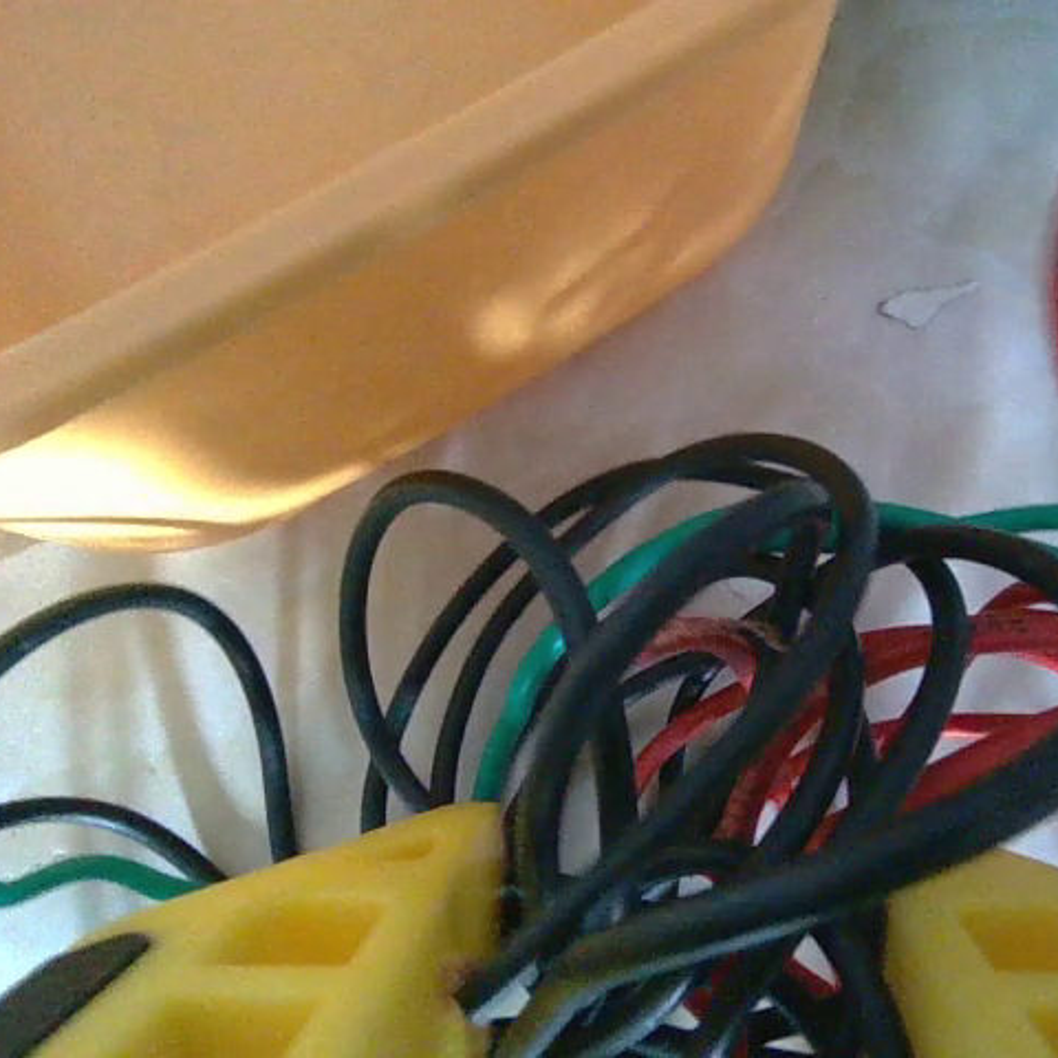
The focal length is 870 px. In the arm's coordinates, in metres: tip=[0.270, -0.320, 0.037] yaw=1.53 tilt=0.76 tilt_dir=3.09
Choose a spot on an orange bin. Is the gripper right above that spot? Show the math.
Orange bin: pixel (283, 232)
Where the gripper would land: (669, 852)
Gap right in the picture ≈ -0.032 m
Gap up in the picture ≈ 0.049 m
Picture right, in the arm's axes = (cos(yaw), sin(yaw)) = (cos(1.53), sin(1.53)) = (0.041, 0.999)
Picture up, in the arm's axes = (-sin(yaw), cos(yaw)) = (-0.999, 0.041)
Move = gap right × picture right + gap up × picture up = -0.032 × (0.041, 0.999) + 0.049 × (-0.999, 0.041) = (-0.050, -0.030) m
Target = tip + move = (0.270, -0.320) + (-0.050, -0.030) = (0.220, -0.350) m
Distance to move = √((-0.050)² + (-0.030)²) = 0.058 m
Lined up (within 0.02 m)? 0.058 ≥ 0.02, so no
